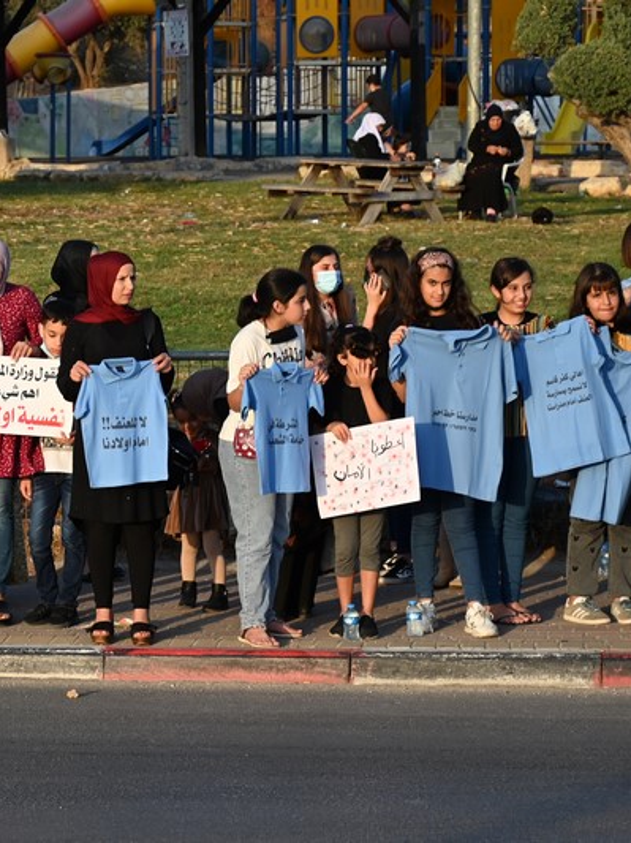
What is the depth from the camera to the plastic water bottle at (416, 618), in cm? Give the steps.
Edges: (413, 599), (416, 637)
Physical size across the line of sight ≈ 18.1 cm
Size in pixels = sqrt((416 - 413)^2 + (637 - 599)^2) = 38 px
Focal length ≈ 3940 px
Depth = focal length * physical size / size in pixels = 3940 * 18.1 / 38 = 1876.7 cm
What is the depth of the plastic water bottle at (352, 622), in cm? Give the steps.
Edges: (350, 603), (352, 641)
Physical size across the line of sight ≈ 18.0 cm
Size in pixels = sqrt((352 - 350)^2 + (641 - 603)^2) = 38 px
Depth = focal length * physical size / size in pixels = 3940 * 18.0 / 38 = 1866.3 cm
